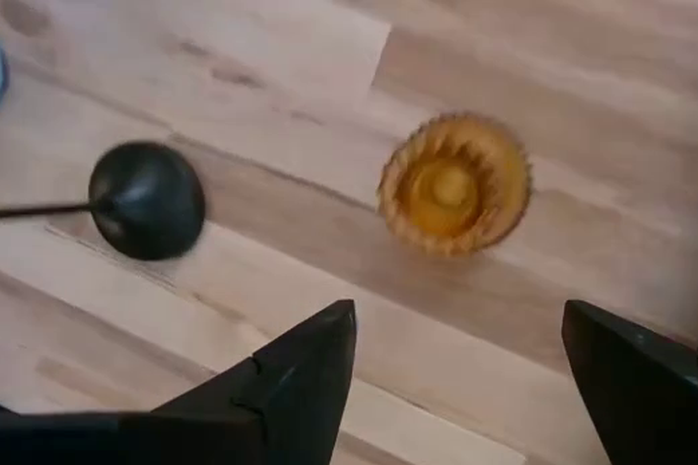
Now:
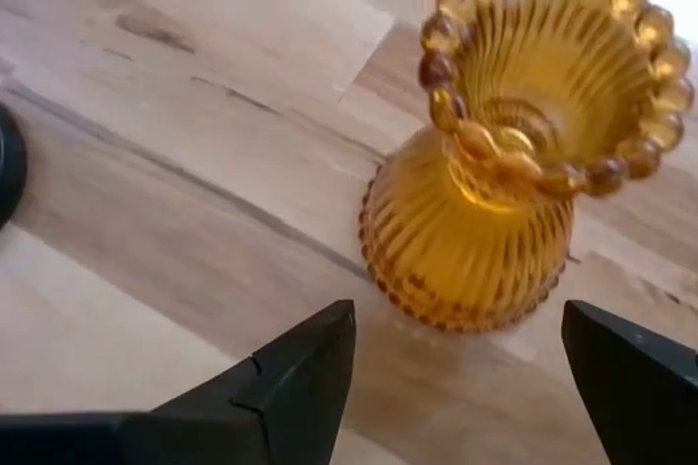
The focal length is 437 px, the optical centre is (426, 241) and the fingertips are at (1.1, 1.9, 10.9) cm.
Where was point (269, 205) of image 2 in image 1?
[332, 184]
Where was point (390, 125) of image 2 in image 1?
[398, 117]
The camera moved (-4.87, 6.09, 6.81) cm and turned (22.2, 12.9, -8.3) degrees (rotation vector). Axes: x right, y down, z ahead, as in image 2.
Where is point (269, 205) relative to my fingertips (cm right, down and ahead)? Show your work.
In image 1: (332, 184)
Lens distortion: small
With the camera's turn undone = (332, 184) rotated by (-22.2, -12.9, 8.3) degrees = (215, 336)
Disparity in y = 336 - 205 = 131 px
Pixels from centre = 336 - 241 = 95 px
Depth = (focal length * move down - pixels from centre * move ahead) / disparity = (437 * 6.09 - 95 * 6.81) / 131 = (2661.33 - 646.95) / 131 = 2014.38 / 131 = 15.4 cm
Right of the camera = (x - centre x) * depth / focal length = (269 - 426) * 15.4 / 437 = -5.5 cm
Down from the camera = (y - centre y) * depth / focal length = (205 - 241) * 15.4 / 437 = -1.3 cm
From the fingertips = (right, down, depth) - fingertips = (-5.5, -1.3, 15.4) - (1.1, 1.9, 10.9) = (-6.6, -3.2, 4.5) cm
Between the fingers? no
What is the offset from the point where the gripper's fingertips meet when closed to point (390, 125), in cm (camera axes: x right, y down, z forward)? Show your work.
In image 1: (398, 117)
Lens distortion: small
With the camera's turn undone = (398, 117) rotated by (-22.2, -12.9, 8.3) degrees = (304, 278)
Disparity in y = 278 - 125 = 153 px
Pixels from centre = 278 - 241 = 37 px
Depth = (focal length * move down - pixels from centre * move ahead) / disparity = (437 * 6.09 - 37 * 6.81) / 153 = (2661.33 - 251.97) / 153 = 2409.36 / 153 = 15.7 cm
Right of the camera = (x - centre x) * depth / focal length = (390 - 426) * 15.7 / 437 = -1.3 cm
Down from the camera = (y - centre y) * depth / focal length = (125 - 241) * 15.7 / 437 = -4.2 cm
From the fingertips = (right, down, depth) - fingertips = (-1.3, -4.2, 15.7) - (1.1, 1.9, 10.9) = (-2.4, -6.1, 4.8) cm
Between the fingers? no
